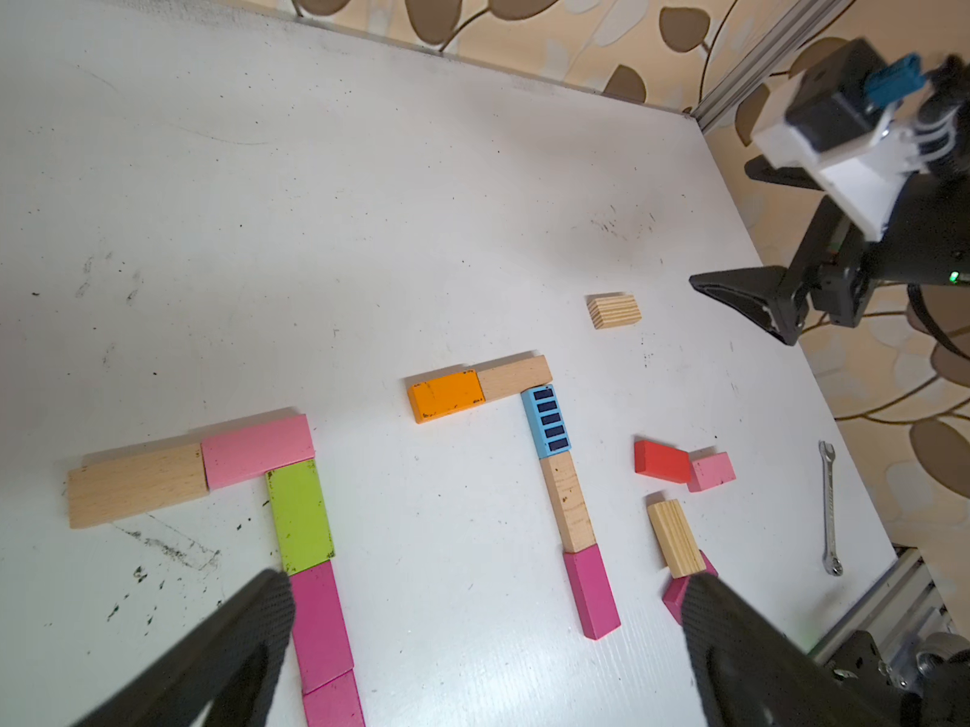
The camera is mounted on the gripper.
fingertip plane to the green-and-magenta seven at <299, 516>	123 mm
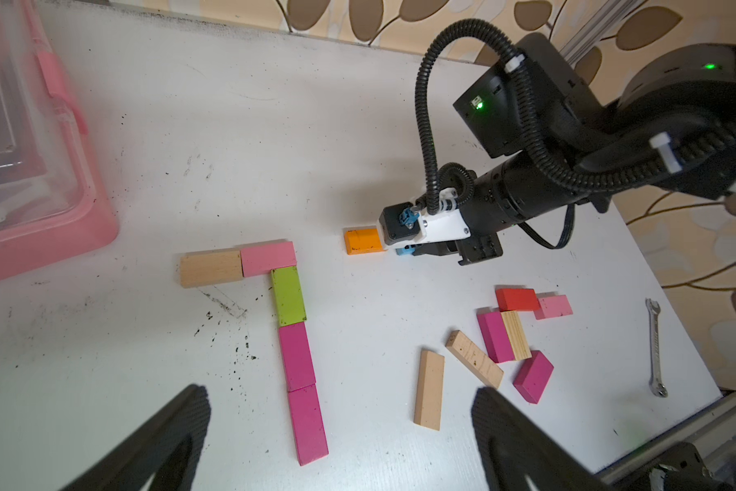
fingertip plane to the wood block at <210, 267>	186 mm
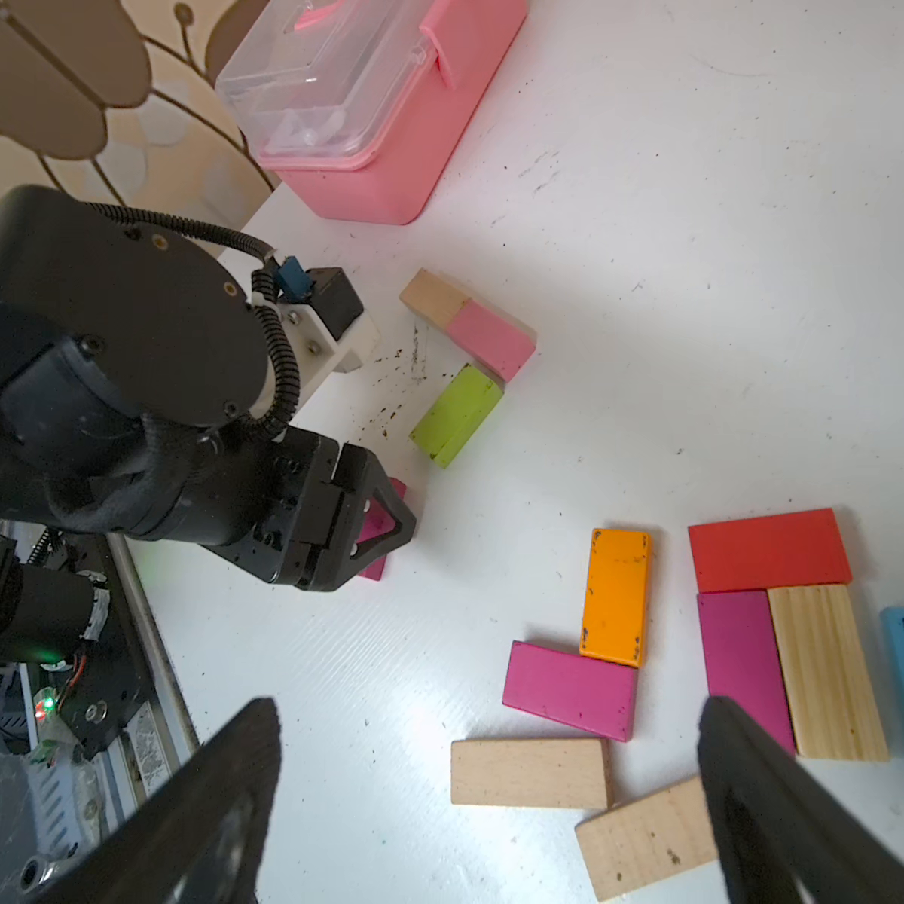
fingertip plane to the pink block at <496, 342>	262 mm
